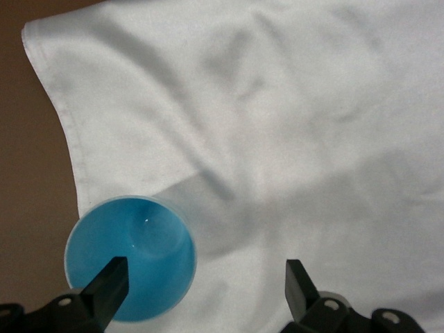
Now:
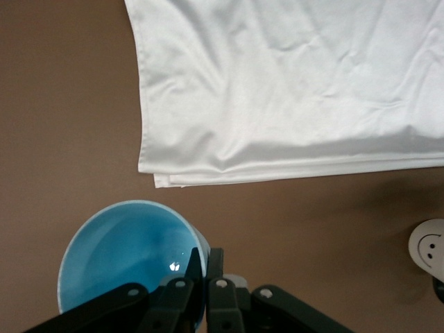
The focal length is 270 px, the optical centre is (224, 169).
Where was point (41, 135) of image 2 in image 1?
out of view
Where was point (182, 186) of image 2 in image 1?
out of view
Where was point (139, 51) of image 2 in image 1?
[72, 146]
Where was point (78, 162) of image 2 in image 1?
out of view
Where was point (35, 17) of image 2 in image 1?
out of view
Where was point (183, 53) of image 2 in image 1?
[153, 143]
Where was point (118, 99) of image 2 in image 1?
[42, 236]
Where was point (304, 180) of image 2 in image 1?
out of view
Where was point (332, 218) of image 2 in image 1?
out of view
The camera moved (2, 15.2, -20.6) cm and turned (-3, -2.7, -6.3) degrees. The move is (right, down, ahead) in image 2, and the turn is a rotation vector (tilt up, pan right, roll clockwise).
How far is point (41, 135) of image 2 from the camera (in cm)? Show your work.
Match in image 1: out of view, so can't triangulate
Estimated depth ≈ 47.9 cm
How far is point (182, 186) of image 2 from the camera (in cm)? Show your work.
Match in image 1: out of view, so can't triangulate
Estimated depth ≈ 46.0 cm
